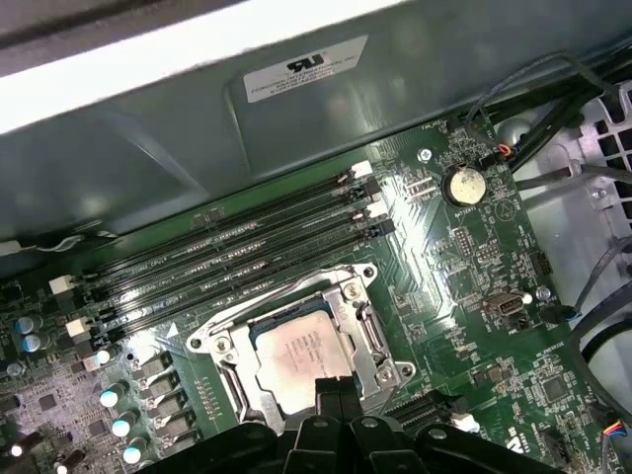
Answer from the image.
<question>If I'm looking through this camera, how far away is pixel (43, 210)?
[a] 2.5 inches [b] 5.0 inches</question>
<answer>b</answer>
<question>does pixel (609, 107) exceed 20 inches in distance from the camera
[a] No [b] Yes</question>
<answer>a</answer>
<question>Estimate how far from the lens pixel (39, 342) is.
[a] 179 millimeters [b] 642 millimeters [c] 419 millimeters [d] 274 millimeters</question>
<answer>a</answer>
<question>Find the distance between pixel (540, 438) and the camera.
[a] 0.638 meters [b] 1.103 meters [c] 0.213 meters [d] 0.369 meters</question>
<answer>c</answer>
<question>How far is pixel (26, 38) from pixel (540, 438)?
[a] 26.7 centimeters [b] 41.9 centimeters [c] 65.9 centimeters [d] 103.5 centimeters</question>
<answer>a</answer>
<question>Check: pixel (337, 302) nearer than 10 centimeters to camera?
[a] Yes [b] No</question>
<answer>b</answer>
